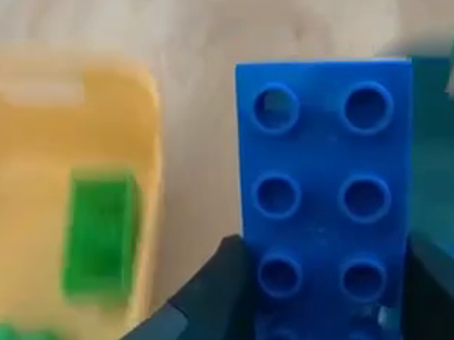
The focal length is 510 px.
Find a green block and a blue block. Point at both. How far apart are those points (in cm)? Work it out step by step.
Green block: pixel (102, 237), depth ≈ 25.1 cm
Blue block: pixel (324, 110), depth ≈ 9.2 cm
Difference in the image plane ≈ 10.4 cm
Depth difference = 25.1 - 9.2 = 15.9 cm
Distance = √(difference in the image plane² + depth difference²) = √(10.4² + 15.9²) = 19.0 cm
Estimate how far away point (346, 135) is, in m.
0.093
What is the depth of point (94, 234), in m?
0.252
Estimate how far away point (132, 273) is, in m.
0.250
